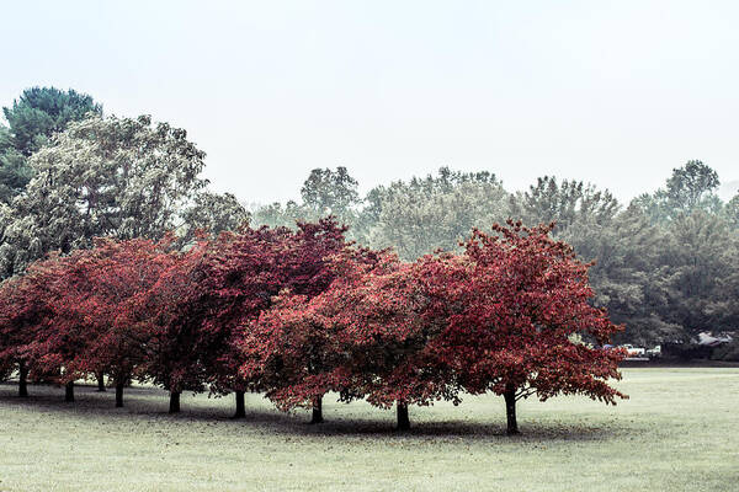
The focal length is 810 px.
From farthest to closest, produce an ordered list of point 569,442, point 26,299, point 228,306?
point 26,299, point 228,306, point 569,442

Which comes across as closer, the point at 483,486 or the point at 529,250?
the point at 483,486

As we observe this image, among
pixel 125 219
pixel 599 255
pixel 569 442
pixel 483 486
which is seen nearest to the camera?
pixel 483 486

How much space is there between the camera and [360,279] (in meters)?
23.8

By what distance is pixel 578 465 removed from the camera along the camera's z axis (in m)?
15.8

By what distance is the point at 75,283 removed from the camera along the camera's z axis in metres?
31.6

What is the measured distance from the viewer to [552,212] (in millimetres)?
72750

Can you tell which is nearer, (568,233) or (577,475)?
(577,475)

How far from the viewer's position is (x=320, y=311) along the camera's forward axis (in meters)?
22.9

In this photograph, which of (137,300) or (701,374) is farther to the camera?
(701,374)

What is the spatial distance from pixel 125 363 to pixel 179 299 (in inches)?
141

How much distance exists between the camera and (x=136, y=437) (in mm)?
21469

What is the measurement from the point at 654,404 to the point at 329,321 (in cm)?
1480

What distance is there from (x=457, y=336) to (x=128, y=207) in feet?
106

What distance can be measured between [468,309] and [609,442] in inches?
185

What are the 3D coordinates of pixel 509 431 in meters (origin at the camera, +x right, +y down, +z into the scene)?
(3.73, 4.95, 21.56)

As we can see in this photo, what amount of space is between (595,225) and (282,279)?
159 ft

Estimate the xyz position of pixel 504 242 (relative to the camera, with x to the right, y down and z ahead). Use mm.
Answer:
(3637, -83, 21766)

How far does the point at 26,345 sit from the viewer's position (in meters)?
31.0

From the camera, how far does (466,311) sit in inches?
829

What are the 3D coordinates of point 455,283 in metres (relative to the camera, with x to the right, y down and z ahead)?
(2.26, 0.99, 21.28)

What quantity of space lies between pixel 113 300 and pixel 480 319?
15456 millimetres

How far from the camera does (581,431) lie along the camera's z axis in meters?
22.0
